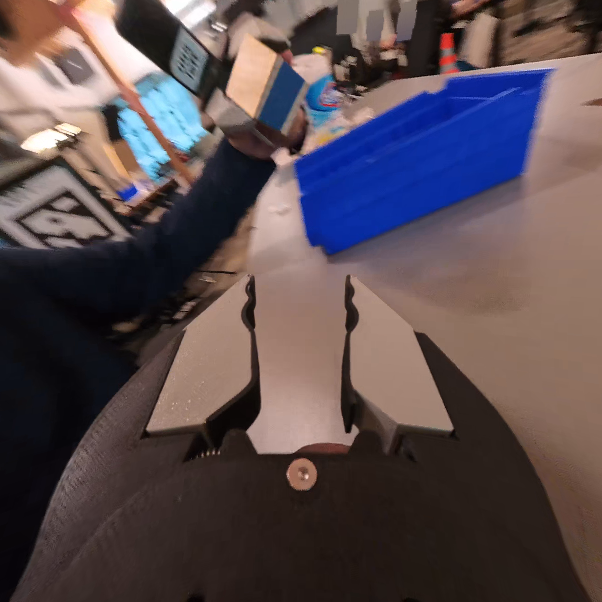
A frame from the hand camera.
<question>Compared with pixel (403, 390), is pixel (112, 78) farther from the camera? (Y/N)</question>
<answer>Y</answer>
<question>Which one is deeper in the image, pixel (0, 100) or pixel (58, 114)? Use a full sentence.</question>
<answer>Looking at pixel (58, 114) and pixel (0, 100), the one further back is pixel (58, 114).</answer>
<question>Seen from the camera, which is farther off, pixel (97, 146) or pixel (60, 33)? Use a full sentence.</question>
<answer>Looking at pixel (97, 146) and pixel (60, 33), the one further back is pixel (97, 146).</answer>
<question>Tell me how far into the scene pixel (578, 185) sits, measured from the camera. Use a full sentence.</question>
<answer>Relative to the camera, pixel (578, 185) sits at a depth of 0.27 metres.</answer>
